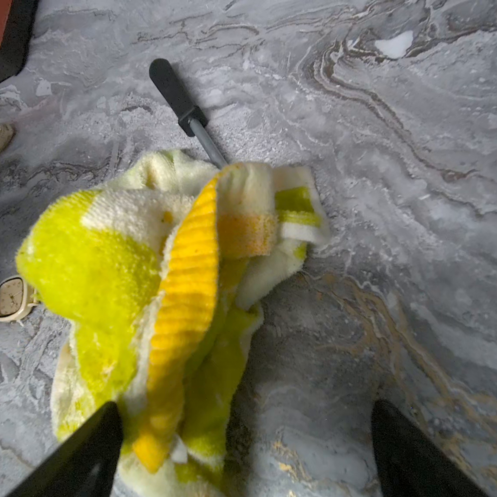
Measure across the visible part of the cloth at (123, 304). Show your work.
Physical size ~ 11.1 cm
Endpoints: (17, 268), (249, 347)
Size in the image = sqrt((249 - 17)**2 + (347 - 268)**2) = 245 px
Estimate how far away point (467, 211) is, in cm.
14.3
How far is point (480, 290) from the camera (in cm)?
13.2
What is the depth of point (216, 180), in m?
0.117
